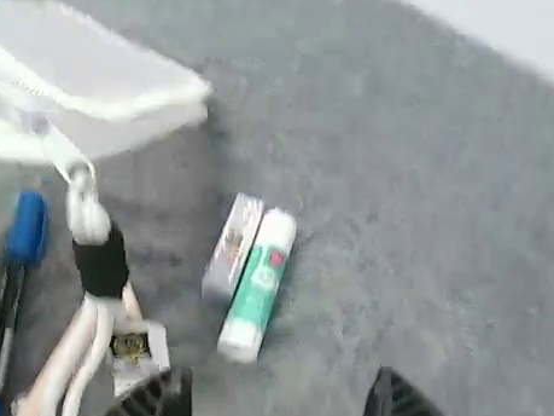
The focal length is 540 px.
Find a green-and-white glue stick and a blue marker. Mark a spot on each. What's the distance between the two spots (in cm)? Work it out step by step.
Green-and-white glue stick: at (249, 312), depth ≈ 26.9 cm
Blue marker: at (24, 250), depth ≈ 27.7 cm
Offset in the image plane ≈ 11.8 cm
Depth offset = 27.7 − 26.9 = 0.8 cm
Distance = √(offset in the image plane² + depth offset²) = √(11.8² + 0.8²) = 11.8 cm
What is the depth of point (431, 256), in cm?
31.9
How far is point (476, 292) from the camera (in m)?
0.31
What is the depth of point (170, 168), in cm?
32.5
